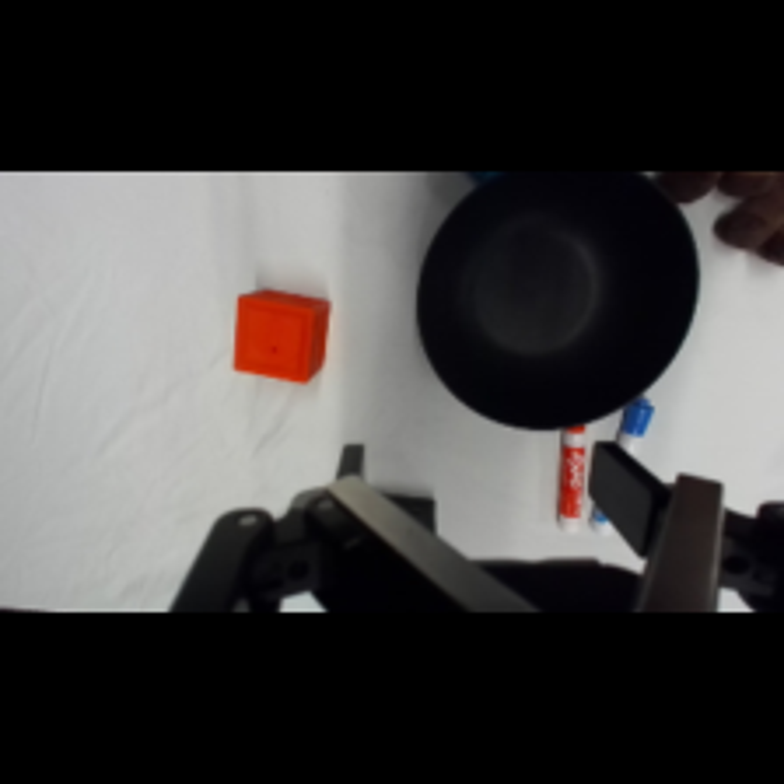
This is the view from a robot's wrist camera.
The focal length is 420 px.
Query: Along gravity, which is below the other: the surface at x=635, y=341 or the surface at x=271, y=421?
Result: The one that's lower is the surface at x=271, y=421.
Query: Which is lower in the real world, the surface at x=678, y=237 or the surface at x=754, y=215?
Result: The one that's lower is the surface at x=754, y=215.
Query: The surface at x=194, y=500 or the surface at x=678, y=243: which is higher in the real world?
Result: The one that's higher is the surface at x=678, y=243.
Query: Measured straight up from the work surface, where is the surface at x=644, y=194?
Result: The surface at x=644, y=194 is 4.9 cm above the work surface.
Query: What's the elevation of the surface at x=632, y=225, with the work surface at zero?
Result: Measured up from the work surface, the surface at x=632, y=225 is at 2.8 cm.
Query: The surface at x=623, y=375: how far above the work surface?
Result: The surface at x=623, y=375 is 4.2 cm above the work surface.
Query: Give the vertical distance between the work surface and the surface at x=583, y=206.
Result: Relative to the work surface, the height of the surface at x=583, y=206 is 1.6 cm.
